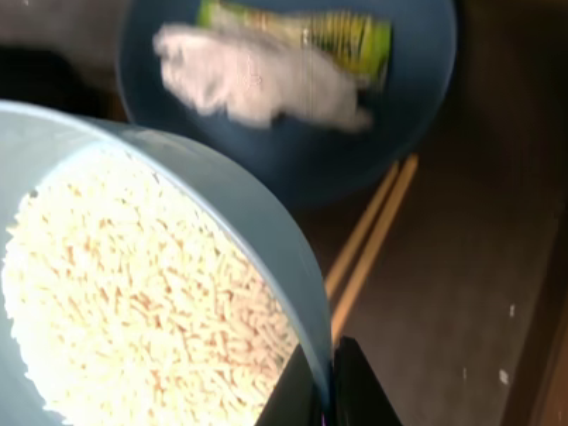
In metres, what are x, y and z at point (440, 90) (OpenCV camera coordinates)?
(0.086, -0.067, 0.245)

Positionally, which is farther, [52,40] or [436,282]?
[52,40]

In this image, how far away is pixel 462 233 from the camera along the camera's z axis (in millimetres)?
276

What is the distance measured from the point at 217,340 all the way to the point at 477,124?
23.0 centimetres

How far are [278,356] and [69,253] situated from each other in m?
0.068

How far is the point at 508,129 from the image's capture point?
281 mm

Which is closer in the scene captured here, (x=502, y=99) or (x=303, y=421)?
(x=303, y=421)

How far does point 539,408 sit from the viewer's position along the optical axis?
0.834ft

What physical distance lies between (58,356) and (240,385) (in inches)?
2.28

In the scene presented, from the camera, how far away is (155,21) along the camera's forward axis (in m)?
0.294

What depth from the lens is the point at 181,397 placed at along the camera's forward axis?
0.135 m

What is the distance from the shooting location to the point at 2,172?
12.5 cm

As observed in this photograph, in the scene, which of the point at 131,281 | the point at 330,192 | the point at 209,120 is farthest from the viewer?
the point at 209,120

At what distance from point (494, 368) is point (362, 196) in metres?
0.129

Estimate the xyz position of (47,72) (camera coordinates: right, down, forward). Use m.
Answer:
(-0.159, -0.095, 0.320)

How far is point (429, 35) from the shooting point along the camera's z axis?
0.872 feet

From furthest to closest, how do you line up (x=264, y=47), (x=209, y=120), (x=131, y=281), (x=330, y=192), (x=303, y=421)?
1. (x=209, y=120)
2. (x=264, y=47)
3. (x=330, y=192)
4. (x=131, y=281)
5. (x=303, y=421)

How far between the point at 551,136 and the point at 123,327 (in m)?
0.269

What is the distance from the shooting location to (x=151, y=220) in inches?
5.11

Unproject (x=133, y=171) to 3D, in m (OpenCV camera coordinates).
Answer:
(-0.040, -0.011, 0.126)

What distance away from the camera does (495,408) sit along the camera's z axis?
0.842ft

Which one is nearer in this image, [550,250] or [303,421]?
[303,421]

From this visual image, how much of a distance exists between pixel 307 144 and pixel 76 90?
0.517 feet
